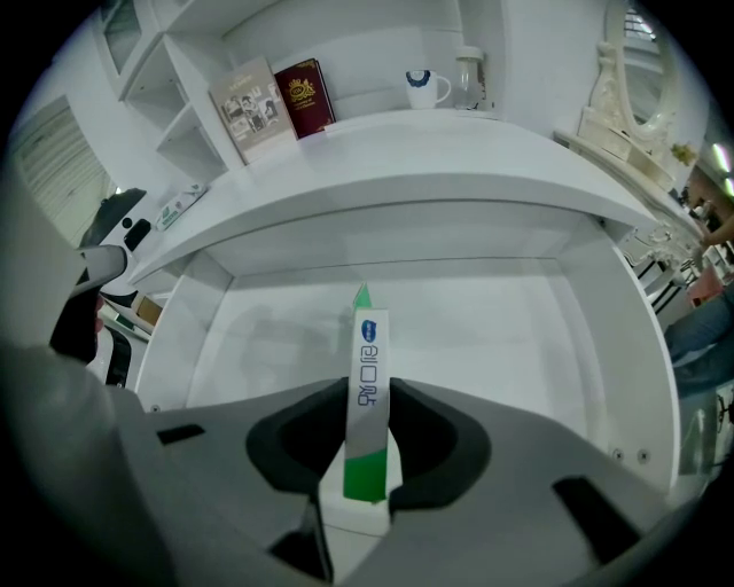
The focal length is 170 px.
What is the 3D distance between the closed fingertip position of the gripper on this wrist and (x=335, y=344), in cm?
7.8

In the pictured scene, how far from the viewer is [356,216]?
0.510 feet

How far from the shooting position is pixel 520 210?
0.413 ft

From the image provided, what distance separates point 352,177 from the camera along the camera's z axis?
3.35 inches

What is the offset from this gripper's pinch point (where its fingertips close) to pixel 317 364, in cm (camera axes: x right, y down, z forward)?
(-5.0, 2.2, 6.5)

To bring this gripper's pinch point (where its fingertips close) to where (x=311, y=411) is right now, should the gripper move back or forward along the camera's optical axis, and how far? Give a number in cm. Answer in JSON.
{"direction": "back", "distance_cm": 4.1}

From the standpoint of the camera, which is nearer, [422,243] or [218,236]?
[218,236]

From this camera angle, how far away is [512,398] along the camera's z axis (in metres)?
0.120

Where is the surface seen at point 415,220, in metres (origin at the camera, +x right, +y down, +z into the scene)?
(0.044, -0.070, 0.157)

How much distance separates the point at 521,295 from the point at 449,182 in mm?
172

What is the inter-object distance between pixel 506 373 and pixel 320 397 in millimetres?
166

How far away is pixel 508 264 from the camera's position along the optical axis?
185 millimetres

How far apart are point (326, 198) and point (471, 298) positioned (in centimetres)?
17.2

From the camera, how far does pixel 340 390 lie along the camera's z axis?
92 millimetres

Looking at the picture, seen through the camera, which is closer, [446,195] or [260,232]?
[446,195]

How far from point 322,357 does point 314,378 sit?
2.4 centimetres

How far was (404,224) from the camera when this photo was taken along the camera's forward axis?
0.161m

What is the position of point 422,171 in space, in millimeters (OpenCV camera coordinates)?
(26, -62, 75)

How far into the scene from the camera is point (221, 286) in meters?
0.246

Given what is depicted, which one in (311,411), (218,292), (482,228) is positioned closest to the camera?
(311,411)

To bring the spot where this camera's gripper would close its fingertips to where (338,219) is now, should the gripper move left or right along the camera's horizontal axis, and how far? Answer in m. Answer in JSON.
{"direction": "left", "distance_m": 0.024}

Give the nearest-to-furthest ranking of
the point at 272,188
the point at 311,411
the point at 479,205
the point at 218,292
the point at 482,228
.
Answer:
the point at 311,411
the point at 272,188
the point at 479,205
the point at 482,228
the point at 218,292

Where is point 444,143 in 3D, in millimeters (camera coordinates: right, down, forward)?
(56, -114, 102)

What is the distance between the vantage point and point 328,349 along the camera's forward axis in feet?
0.581

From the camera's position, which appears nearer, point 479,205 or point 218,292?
point 479,205

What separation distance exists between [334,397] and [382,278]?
14.8 centimetres

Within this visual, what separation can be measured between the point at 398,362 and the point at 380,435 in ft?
0.263
